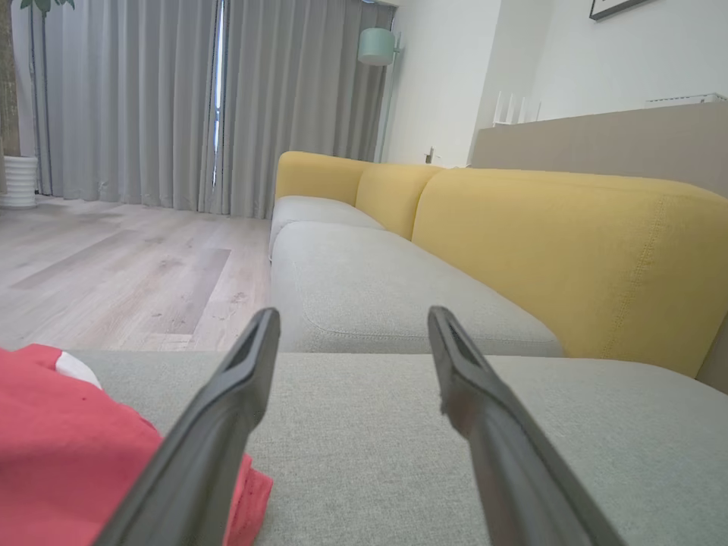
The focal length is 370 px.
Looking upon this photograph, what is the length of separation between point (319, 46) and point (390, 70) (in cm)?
66.5

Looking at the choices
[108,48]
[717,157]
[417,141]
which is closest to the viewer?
[717,157]

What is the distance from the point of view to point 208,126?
328.0 centimetres

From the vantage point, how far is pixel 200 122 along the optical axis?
10.663 feet

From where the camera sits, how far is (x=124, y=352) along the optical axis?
15.83 inches

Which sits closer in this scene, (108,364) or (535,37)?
(108,364)

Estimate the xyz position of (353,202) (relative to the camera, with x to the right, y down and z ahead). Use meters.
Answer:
(-0.084, -0.528, 2.826)

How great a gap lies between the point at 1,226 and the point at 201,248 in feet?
3.787

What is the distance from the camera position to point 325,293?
2.462ft

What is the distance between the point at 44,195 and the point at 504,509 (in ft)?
13.596

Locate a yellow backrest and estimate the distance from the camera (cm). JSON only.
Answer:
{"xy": [578, 257], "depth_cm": 81.5}

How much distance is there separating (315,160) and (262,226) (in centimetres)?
79.1

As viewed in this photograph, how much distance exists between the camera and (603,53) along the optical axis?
4.947 ft

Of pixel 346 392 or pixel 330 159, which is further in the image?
pixel 330 159

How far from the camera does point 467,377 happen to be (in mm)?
79

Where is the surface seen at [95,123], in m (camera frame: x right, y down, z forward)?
(-2.274, -1.270, 3.053)

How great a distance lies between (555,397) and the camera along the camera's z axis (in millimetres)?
421

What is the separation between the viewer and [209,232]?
264.3cm
